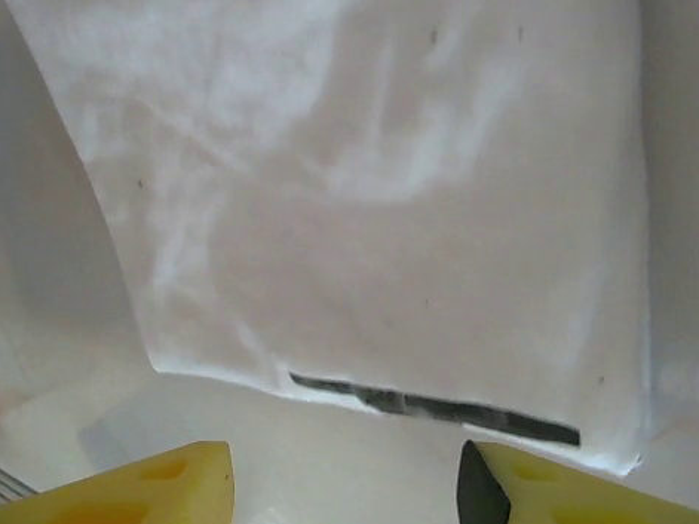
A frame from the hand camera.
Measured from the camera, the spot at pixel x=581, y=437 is 18.5 centimeters away.
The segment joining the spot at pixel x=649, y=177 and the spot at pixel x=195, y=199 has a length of 18.8 centimeters.
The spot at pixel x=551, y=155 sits 16.6 centimeters from the camera.
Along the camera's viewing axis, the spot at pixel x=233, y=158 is 24.3 centimeters out.
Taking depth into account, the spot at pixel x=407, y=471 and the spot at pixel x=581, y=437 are 9.6 centimeters apart.
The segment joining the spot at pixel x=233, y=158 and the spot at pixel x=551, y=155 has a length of 13.1 centimeters.
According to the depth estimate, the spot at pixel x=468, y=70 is 16.8 centimeters from the camera.
